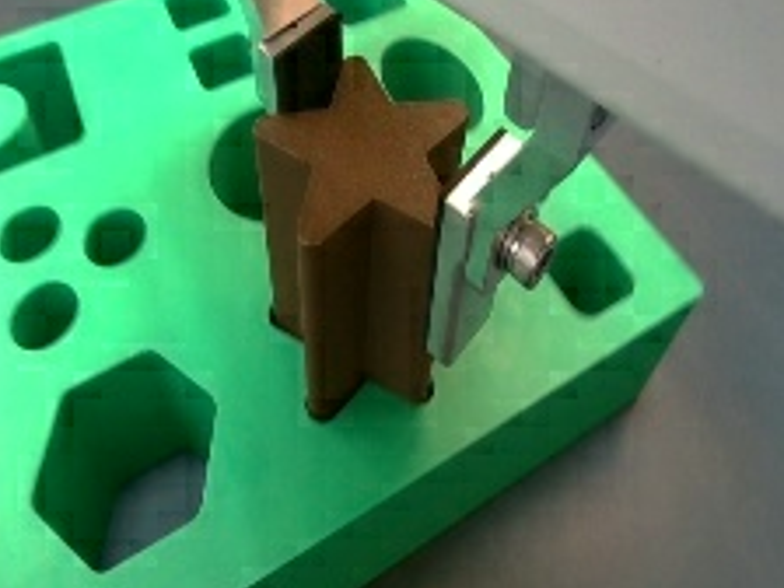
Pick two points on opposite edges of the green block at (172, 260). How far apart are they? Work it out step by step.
True size: about 23.8 cm
Endpoints: (17, 32), (384, 570)
Size in the image = sqrt((384 - 17)^2 + (570 - 32)^2) = 651 px
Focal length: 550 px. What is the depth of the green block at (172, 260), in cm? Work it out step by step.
Distance from the camera = focal length * true size / size in the image = 550 * 23.8 / 651 = 20.1 cm
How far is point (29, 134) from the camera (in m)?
0.225
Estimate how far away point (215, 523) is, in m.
0.146
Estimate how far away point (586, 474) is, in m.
0.206
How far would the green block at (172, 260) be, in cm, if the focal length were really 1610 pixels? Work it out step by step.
Distance from the camera = focal length * true size / size in the image = 1610 * 23.8 / 651 = 58.9 cm
